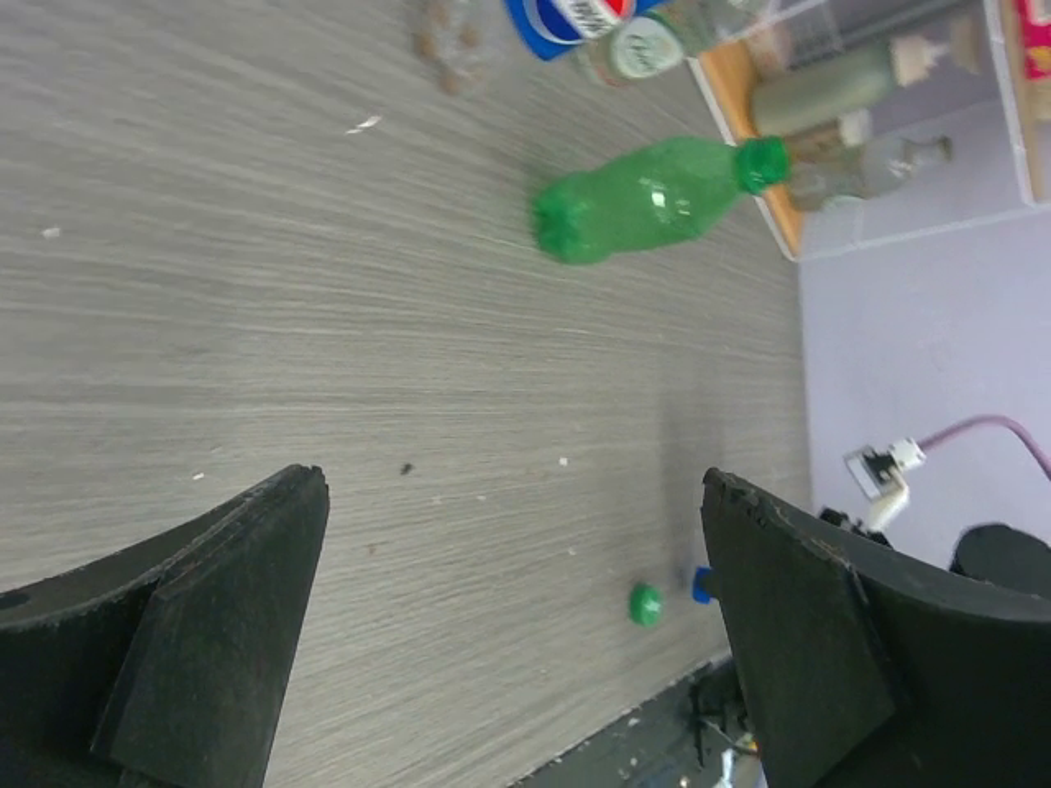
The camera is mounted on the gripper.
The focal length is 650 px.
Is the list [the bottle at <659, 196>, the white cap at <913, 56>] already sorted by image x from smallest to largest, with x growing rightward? yes
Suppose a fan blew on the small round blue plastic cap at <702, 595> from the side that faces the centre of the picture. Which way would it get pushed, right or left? right
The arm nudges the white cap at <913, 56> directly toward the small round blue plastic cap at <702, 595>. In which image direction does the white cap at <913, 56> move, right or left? left
